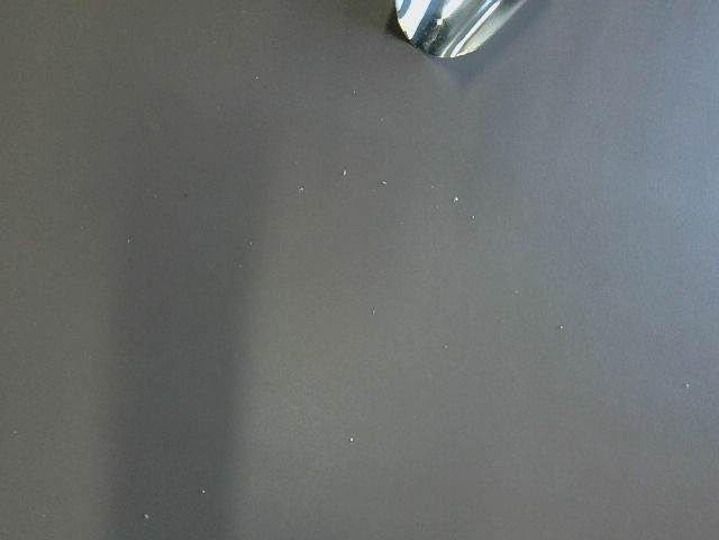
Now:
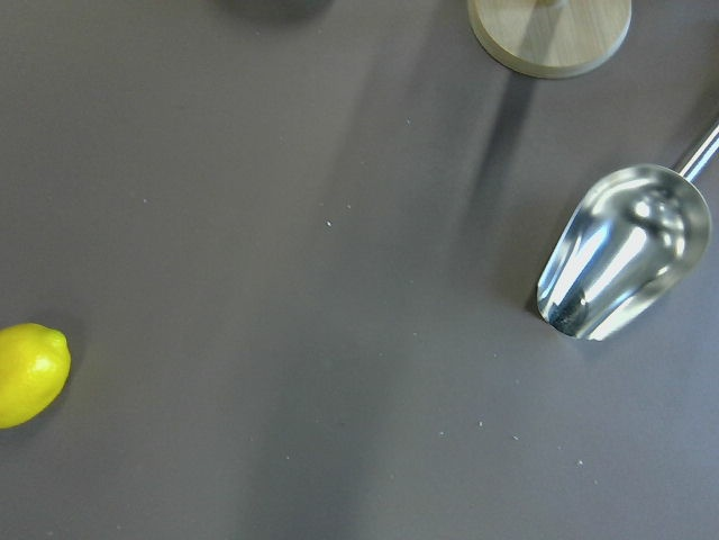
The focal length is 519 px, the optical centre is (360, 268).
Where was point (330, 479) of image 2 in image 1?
[183, 257]
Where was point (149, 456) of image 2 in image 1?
out of view
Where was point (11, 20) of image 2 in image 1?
out of view
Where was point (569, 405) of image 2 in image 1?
[441, 139]
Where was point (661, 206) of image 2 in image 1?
out of view
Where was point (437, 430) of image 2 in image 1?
[296, 186]
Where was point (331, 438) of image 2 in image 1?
[176, 212]
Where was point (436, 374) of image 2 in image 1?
[288, 122]
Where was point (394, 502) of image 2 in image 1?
[259, 269]
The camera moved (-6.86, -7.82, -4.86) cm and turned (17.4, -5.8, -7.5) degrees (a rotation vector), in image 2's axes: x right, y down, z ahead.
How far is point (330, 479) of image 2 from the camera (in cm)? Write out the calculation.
In image 1: (183, 257)
Lens distortion: small
With the camera's turn undone = (183, 257) rotated by (-17.4, 5.8, 7.5) degrees = (228, 396)
Parallax in x = 228 − 330 = -102 px
Pixels from centre = 228 − 360 = -132 px
Depth = (focal length × move right − pixels from centre × move ahead) ÷ parallax = (519 × (-6.86) − (-132) × (-4.86)) ÷ (-102) = (-3560.34 − 641.52) ÷ (-102) = -4201.86 ÷ (-102) = 41.2 cm
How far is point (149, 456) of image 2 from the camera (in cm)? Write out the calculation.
In image 1: out of view, so can't triangulate
Estimated depth ≈ 42.0 cm
